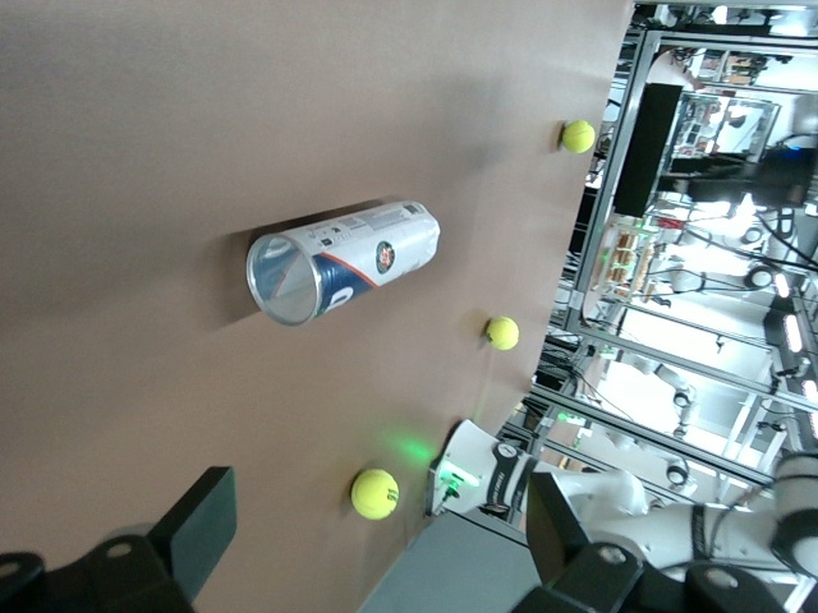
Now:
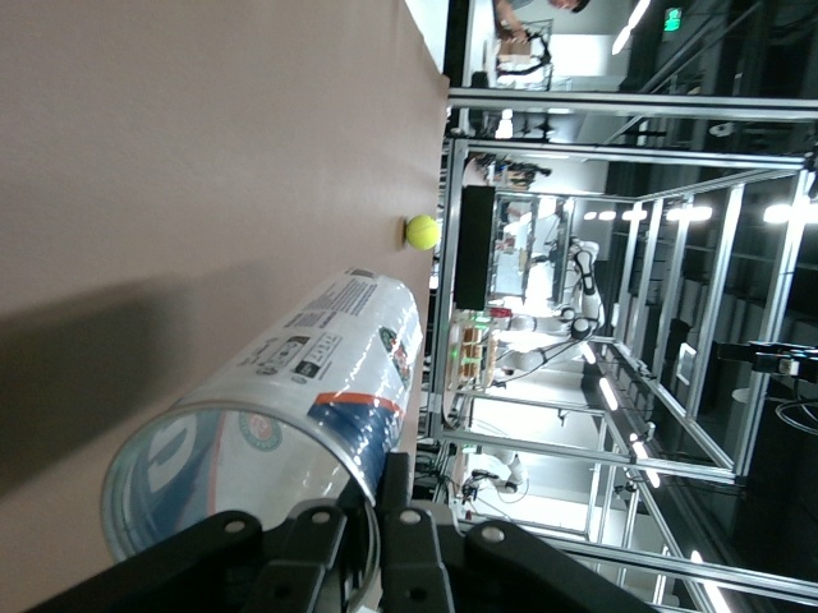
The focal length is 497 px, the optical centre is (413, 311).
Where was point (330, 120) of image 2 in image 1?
[499, 46]
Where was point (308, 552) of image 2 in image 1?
on the gripper
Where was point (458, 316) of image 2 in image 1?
[617, 220]
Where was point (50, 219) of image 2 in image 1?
[337, 133]
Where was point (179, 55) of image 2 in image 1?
[401, 28]
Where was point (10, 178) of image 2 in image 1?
[326, 114]
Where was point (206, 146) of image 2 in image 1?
[410, 83]
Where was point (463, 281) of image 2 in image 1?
[626, 185]
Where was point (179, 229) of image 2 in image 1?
[390, 136]
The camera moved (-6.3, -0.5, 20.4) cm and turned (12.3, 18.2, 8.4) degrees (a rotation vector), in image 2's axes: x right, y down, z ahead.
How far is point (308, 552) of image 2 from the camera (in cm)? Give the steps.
Same point in image 1: it moves with the camera, so can't triangulate
Estimated depth: about 10.3 cm
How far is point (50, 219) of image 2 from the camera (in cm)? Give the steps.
Same point in image 1: (337, 133)
Lens distortion: small
Corrected for the turn = (337, 133) rotated by (-12.3, -18.2, -8.4) degrees = (150, 259)
Disparity in x = 150 - 50 = 100 px
Pixels from centre = 150 - 413 = -263 px
Depth = (focal length * move right - pixels from centre * move ahead) / disparity = (497 * (-6.3) - (-263) * 20.4) / 100 = (-3131.1 - (-5365.2)) / 100 = 2234.1 / 100 = 22.3 cm
